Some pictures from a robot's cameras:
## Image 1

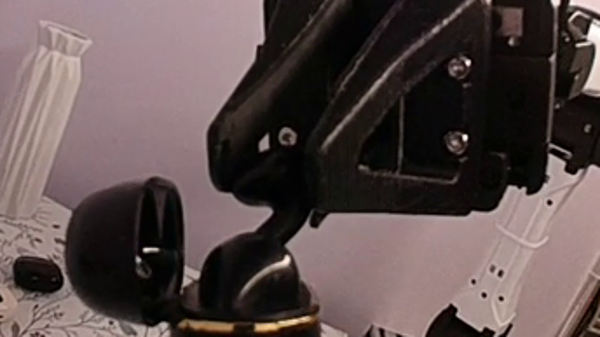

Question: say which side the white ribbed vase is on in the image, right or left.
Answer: left

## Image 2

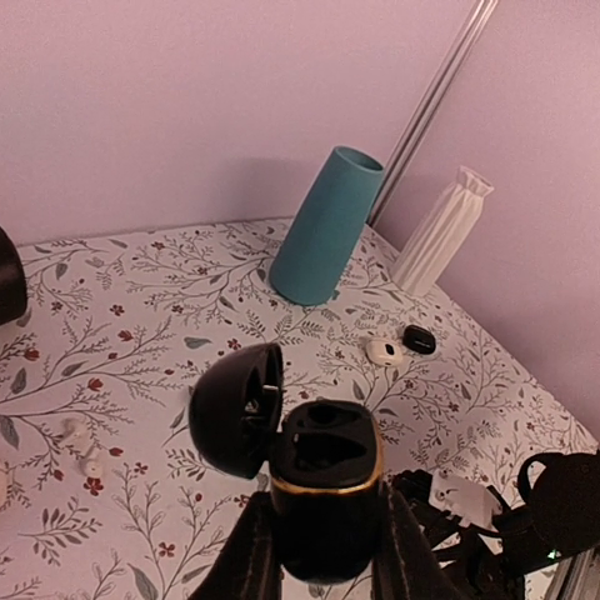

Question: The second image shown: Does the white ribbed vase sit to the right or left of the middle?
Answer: right

